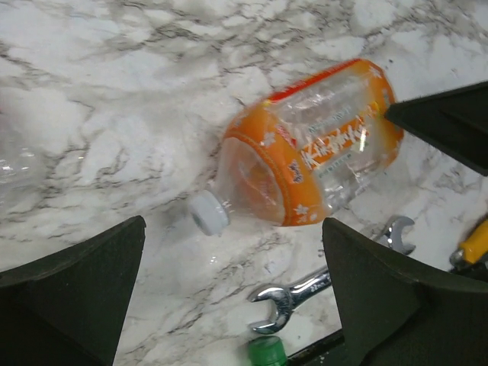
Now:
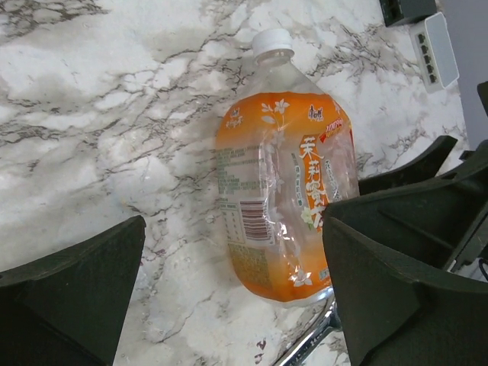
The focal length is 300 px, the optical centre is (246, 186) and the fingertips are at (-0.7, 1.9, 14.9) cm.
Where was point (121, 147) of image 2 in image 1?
[236, 55]
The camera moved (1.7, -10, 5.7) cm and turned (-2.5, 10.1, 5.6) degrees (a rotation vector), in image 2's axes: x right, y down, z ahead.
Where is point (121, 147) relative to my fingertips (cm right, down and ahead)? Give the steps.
Match in image 1: (236, 55)
Lens distortion: small
Corrected for the turn = (236, 55) rotated by (2.5, -10.1, -5.6) degrees = (167, 40)
Shift in y = 40 - 147 = -107 px
Pixels from centre = 40 - 186 = -146 px
Depth = (focal length * move down - pixels from centre * move ahead) / shift = (300 * (-10) - (-146) * 5.7) / (-107) = (-3000 - (-832.2)) / (-107) = -2167.8 / (-107) = 20.3 cm
Right of the camera = (x - centre x) * depth / focal length = (121 - 246) * 20.3 / 300 = -8.5 cm
Down from the camera = (y - centre y) * depth / focal length = (147 - 186) * 20.3 / 300 = -2.6 cm
Offset = (right, down, depth) - fingertips = (-8.5, -2.6, 20.3) - (-0.7, 1.9, 14.9) = (-7.8, -4.5, 5.4) cm
Between the fingers? no
